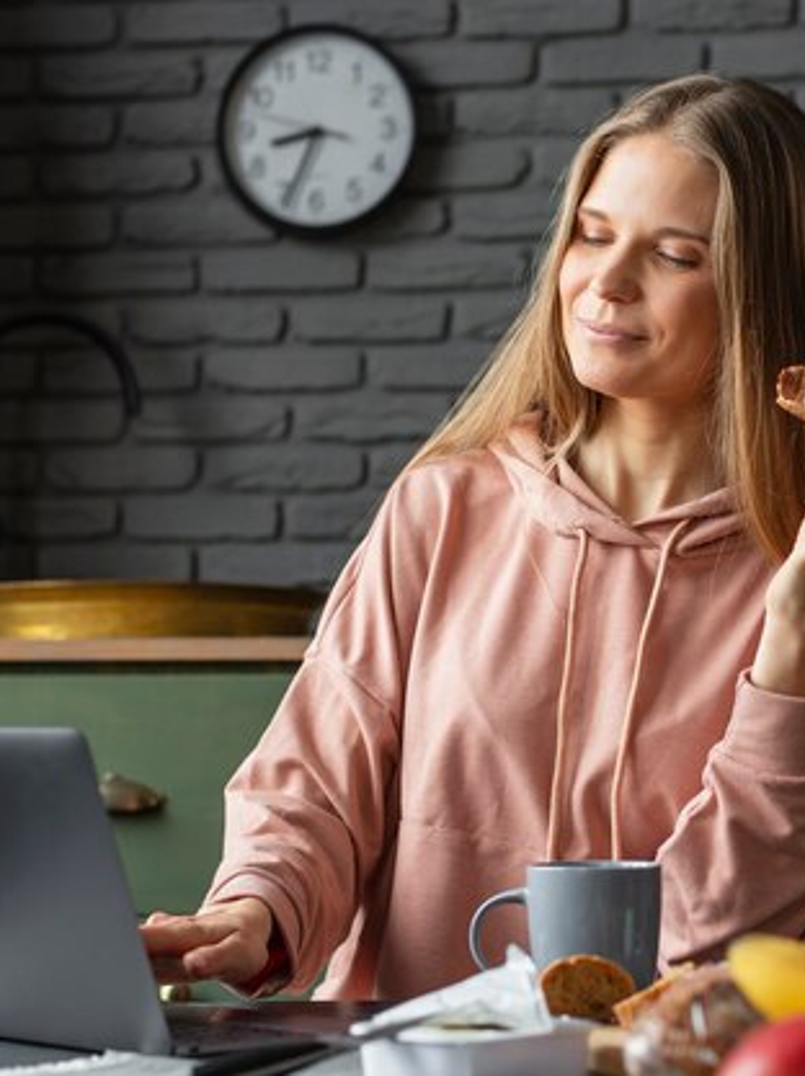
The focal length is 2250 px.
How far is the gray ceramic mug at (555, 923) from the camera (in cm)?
123.3
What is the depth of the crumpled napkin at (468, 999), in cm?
102.3
